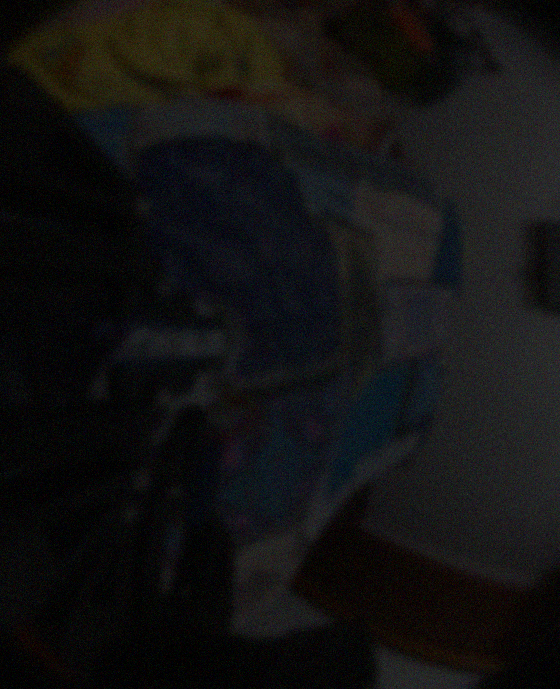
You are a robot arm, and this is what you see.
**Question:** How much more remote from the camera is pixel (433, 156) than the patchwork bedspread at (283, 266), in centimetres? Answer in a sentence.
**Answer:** It's 73.3 cm deeper.

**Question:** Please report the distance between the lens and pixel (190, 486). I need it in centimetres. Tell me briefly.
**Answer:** Looks like 10.2 cm.

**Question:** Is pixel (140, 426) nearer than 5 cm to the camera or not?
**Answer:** No.

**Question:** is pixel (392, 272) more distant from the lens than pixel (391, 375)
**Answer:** No.

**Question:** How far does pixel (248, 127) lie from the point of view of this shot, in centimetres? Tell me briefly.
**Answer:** Looks like 16.8 cm.

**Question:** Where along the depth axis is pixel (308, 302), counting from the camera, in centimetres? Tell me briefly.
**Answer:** Close to 21.7 cm.

